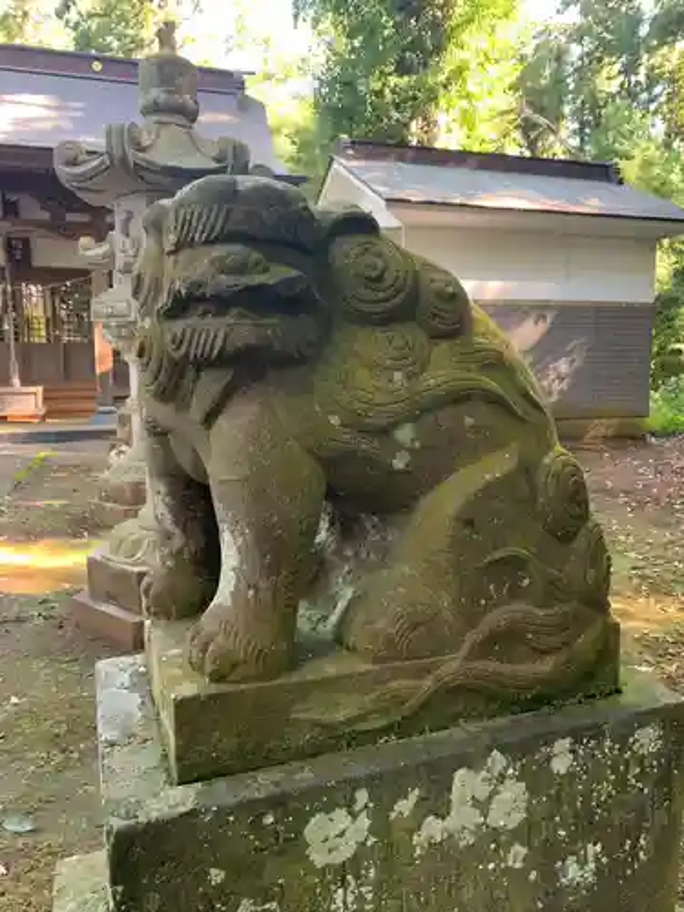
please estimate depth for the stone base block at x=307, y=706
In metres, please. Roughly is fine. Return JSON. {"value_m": 1.6}
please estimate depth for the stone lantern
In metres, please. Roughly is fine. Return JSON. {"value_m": 4.4}
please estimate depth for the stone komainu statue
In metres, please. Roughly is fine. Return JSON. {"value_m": 1.7}
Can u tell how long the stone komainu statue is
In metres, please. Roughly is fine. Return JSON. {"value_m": 0.9}
